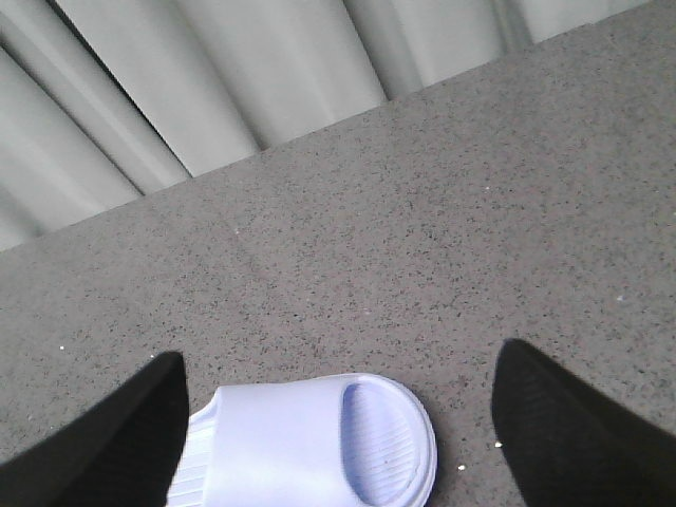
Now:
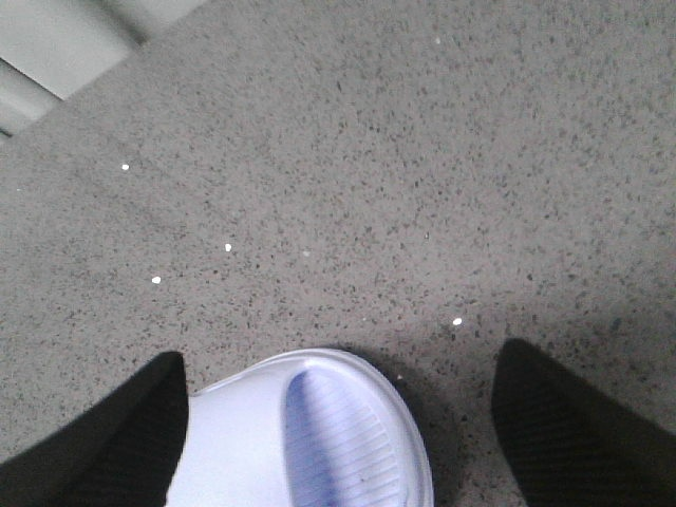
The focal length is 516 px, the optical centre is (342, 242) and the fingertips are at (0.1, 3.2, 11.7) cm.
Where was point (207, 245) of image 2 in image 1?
[292, 296]
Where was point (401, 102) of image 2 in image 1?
[455, 224]
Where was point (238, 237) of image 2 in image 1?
[317, 294]
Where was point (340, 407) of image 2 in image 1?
[378, 413]
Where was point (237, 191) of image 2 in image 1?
[322, 263]
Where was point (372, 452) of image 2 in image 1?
[397, 443]
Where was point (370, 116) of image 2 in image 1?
[430, 229]
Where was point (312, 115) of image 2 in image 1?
[387, 221]
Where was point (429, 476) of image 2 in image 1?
[434, 463]
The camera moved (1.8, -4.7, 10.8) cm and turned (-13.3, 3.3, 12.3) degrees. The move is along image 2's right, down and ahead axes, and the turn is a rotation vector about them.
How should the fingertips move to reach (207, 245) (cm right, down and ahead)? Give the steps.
Same point in image 1: (292, 296)
Lens distortion: small
Corrected for the turn = (292, 296) rotated by (13.3, -3.3, -12.3) degrees = (262, 189)
Parallax in y = 189 − 245 = -56 px
Pixels from centre = 189 − 242 = -53 px
Depth = (focal length × move down − pixels from centre × move ahead) ÷ parallax = (516 × (-4.7) − (-53) × 10.8) ÷ (-56) = (-2425.2 − (-572.4)) ÷ (-56) = -1852.8 ÷ (-56) = 33.1 cm
Right of the camera = (x − centre x) × depth ÷ focal length = (207 − 342) × 33.1 ÷ 516 = -8.7 cm
Down from the camera = (y − centre y) × depth ÷ focal length = (245 − 242) × 33.1 ÷ 516 = 0.2 cm
Offset = (right, down, depth) − fingertips = (-8.7, 0.2, 33.1) − (0.1, 3.2, 11.7) = (-8.8, -3.0, 21.4) cm
Between the fingers? no
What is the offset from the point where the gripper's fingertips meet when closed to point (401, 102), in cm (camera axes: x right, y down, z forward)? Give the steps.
Same point in image 1: (455, 224)
Lens distortion: small, but there's too little parallax to triangulate reliably
Depth by eye ≈ 30.3 cm
Right of the camera = (x − centre x) × depth ÷ focal length = (401 − 342) × 30.3 ÷ 516 = 3.5 cm
Down from the camera = (y − centre y) × depth ÷ focal length = (102 − 242) × 30.3 ÷ 516 = -8.2 cm
Offset = (right, down, depth) − fingertips = (3.5, -8.2, 30.3) − (0.1, 3.2, 11.7) = (3.4, -11.4, 18.6) cm
Between the fingers? no
